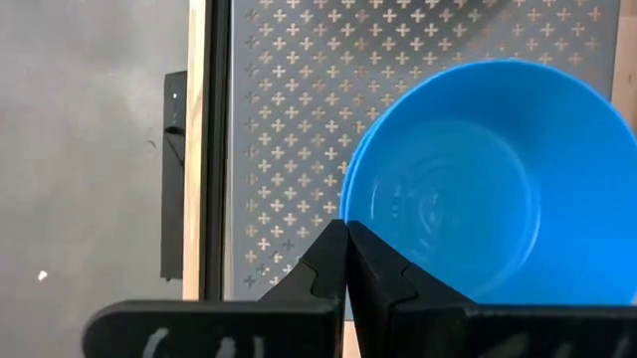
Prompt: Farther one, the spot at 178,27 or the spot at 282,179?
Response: The spot at 178,27 is the more distant one.

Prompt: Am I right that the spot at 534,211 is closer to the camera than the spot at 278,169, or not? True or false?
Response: true

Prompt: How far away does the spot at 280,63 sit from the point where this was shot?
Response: About 19.1 centimeters.

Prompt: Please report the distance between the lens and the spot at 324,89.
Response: 19.2 centimeters.

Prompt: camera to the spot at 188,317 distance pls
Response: The camera is 3.4 centimeters from the spot at 188,317.

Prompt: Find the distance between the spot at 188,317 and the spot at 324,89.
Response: 17.3 centimeters

